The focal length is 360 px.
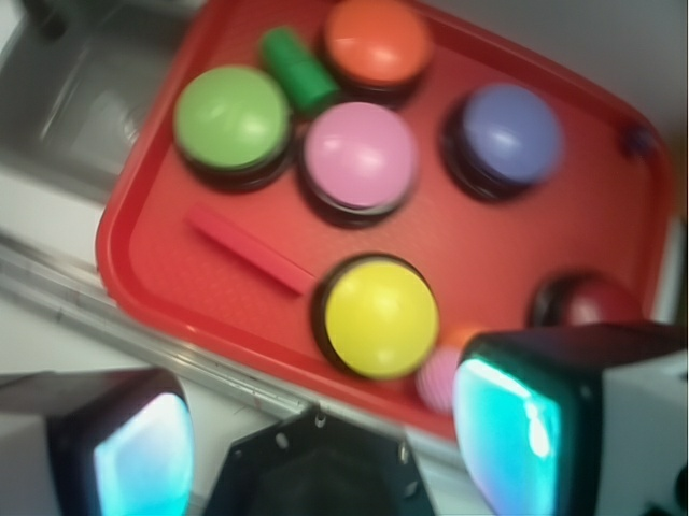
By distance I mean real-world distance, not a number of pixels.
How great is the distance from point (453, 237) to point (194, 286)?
187 millimetres

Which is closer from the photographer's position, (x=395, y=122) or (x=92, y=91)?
(x=395, y=122)

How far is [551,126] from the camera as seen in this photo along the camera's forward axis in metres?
0.237

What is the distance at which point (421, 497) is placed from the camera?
8.71 inches

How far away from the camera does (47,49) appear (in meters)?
0.271

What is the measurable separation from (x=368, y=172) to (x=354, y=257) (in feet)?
0.178

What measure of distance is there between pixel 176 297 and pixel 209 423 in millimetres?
89

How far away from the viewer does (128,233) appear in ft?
0.798

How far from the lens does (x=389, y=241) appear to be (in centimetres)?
25.2

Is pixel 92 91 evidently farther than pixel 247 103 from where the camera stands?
Yes

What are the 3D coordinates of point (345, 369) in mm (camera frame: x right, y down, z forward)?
(12, 69, 231)

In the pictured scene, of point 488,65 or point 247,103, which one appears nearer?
point 247,103

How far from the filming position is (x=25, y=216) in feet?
0.820

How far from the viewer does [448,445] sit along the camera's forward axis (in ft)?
0.772

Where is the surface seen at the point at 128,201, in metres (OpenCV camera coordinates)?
(-0.135, -0.042, 0.236)

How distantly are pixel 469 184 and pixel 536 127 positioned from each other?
0.058 m

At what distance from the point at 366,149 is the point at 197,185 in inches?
4.74

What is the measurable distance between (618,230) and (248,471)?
1.070ft

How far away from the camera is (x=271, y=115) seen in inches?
8.58

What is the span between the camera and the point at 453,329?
9.66 inches

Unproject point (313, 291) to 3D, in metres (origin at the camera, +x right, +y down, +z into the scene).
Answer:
(-0.009, 0.019, 0.242)
